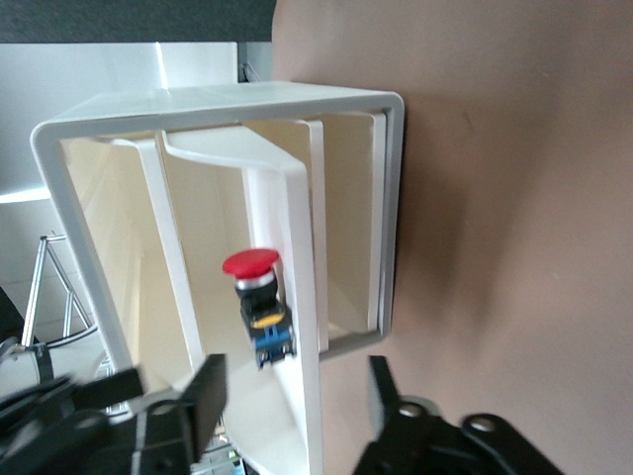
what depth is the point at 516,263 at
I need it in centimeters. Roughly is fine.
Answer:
26 centimeters
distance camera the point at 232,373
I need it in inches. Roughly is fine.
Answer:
16 inches
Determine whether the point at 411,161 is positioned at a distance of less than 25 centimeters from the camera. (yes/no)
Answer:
no
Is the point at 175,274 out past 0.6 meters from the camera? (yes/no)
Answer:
no
